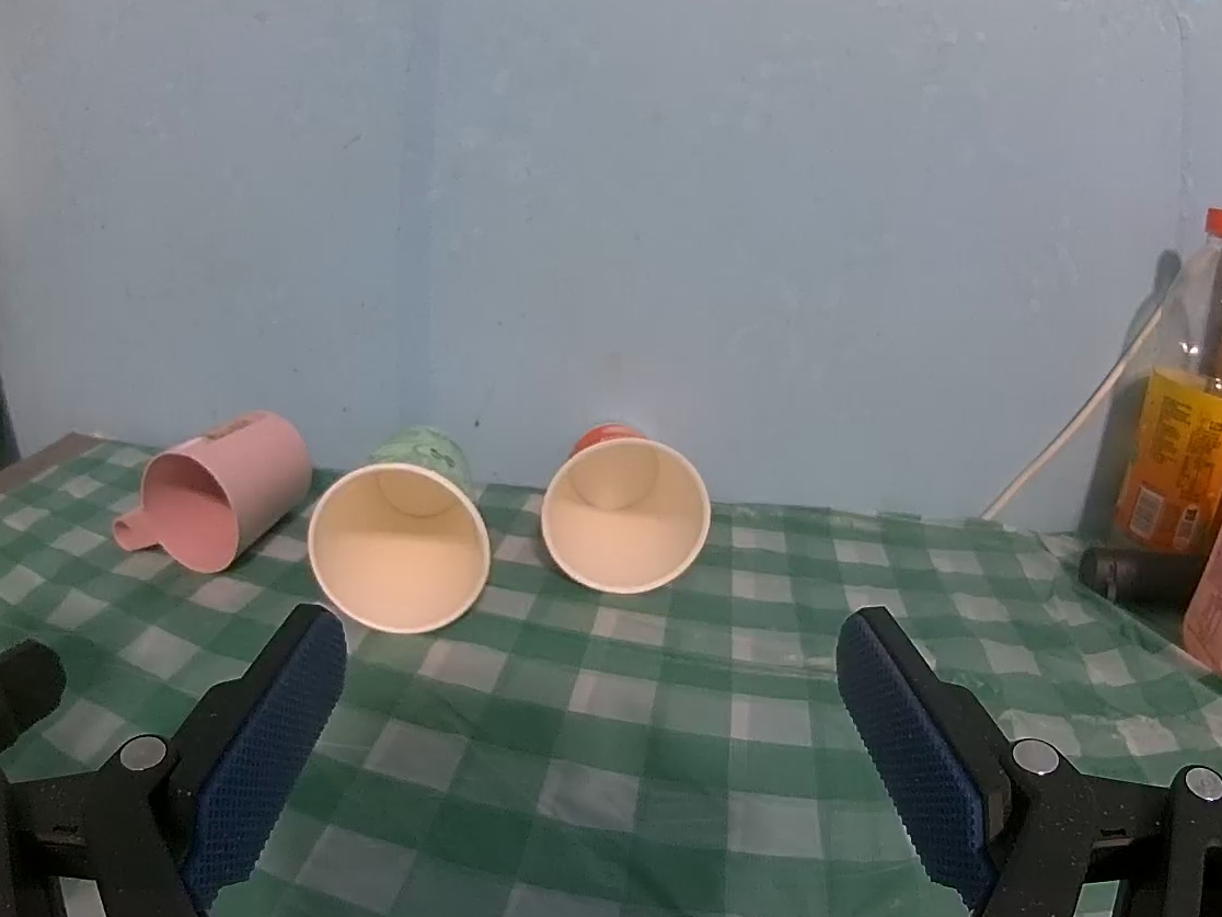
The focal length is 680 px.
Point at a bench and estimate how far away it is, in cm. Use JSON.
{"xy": [622, 777], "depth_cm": 23.1}
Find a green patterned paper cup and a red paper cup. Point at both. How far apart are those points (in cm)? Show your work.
Green patterned paper cup: pixel (400, 532), depth ≈ 34.8 cm
Red paper cup: pixel (624, 514), depth ≈ 41.0 cm
Gap across the image ≈ 12.2 cm
Depth gap = 41.0 - 34.8 = 6.2 cm
Straight-line distance = sqrt(gap across the image^2 + depth gap^2) = sqrt(12.2^2 + 6.2^2) = 13.7 cm
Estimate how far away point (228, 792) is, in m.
0.064
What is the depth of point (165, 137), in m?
0.402
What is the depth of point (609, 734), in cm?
25.3
